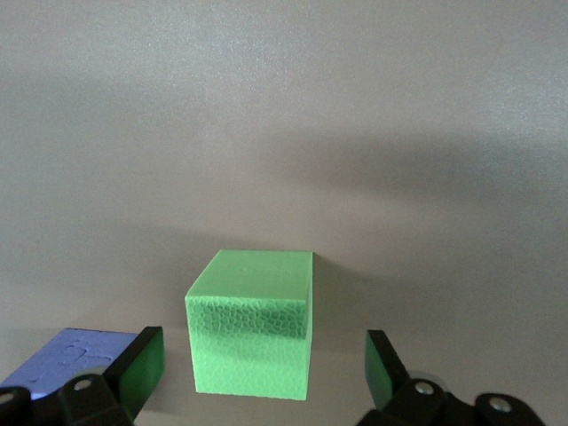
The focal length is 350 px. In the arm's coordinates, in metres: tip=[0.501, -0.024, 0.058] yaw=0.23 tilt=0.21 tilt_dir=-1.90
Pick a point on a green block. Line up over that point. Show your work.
Green block: pixel (249, 301)
Spot straight below the gripper: (266, 341)
Gap right in the image ≈ -0.007 m
Gap up in the image ≈ 0.022 m
Image right, in the arm's axes = (cos(yaw), sin(yaw)) = (cos(0.23), sin(0.23)) = (0.974, 0.228)
Image up, in the arm's axes = (-sin(yaw), cos(yaw)) = (-0.228, 0.974)
Move = gap right * image right + gap up * image up = -0.007 * (0.974, 0.228) + 0.022 * (-0.228, 0.974) = (-0.012, 0.020) m
New position = tip + move = (0.501, -0.024) + (-0.012, 0.020) = (0.489, -0.004) m
Distance to move = sqrt((-0.012)^2 + 0.020^2) = 0.023 m
Lined up before the move (within 0.02 m)? 0.023 >= 0.02, so no
